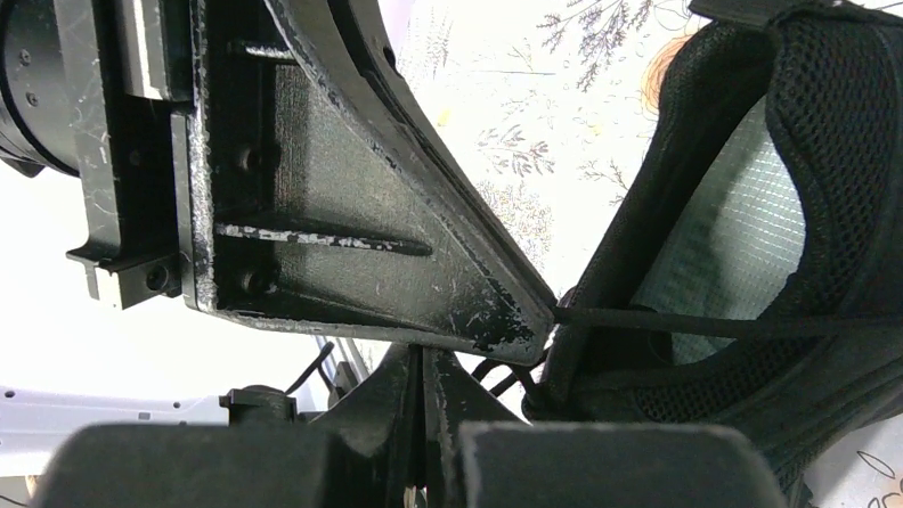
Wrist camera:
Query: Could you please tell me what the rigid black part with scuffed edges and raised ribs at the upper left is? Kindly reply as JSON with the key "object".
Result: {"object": "gripper finger"}
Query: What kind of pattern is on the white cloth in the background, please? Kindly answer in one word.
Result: Floral
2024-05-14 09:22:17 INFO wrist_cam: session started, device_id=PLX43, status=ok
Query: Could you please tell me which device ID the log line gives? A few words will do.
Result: The device ID is PLX43.
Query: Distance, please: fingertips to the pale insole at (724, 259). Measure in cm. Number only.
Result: 9.7
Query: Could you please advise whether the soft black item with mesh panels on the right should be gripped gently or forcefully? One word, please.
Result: Gently
